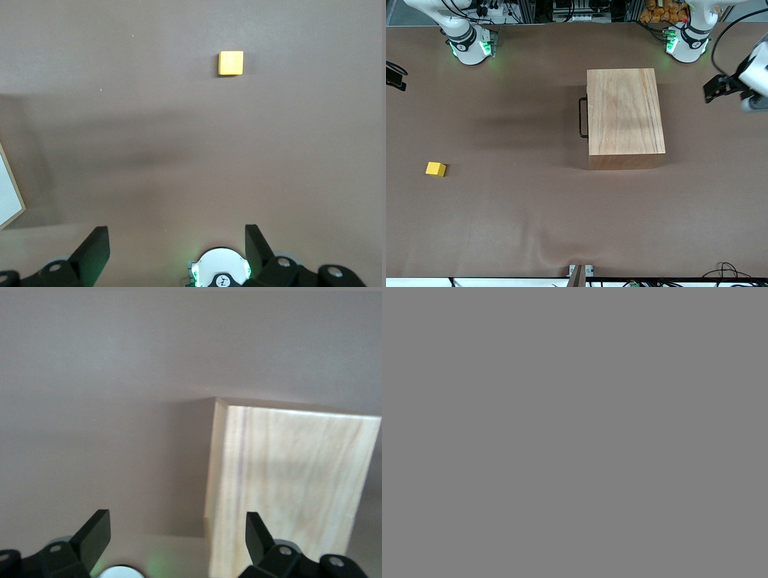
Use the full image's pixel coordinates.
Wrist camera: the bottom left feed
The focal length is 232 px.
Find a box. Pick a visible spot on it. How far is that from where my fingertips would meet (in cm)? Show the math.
Where the fingertips would meet: pixel (178, 524), depth ≈ 16.4 cm
Box: pixel (286, 489), depth ≈ 41.3 cm
Forward = object depth − fingertip depth = 41.3 − 16.4 = 24.9 cm
Right of the fingertips ≈ 17.9 cm
Down from the fingertips ≈ 3.1 cm
Distance = √(forward² + right² + down²) = √(24.9² + 17.9² + 3.1²) = 30.8 cm
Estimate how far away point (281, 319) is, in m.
0.543
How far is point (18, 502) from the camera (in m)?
0.650
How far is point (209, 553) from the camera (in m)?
0.480
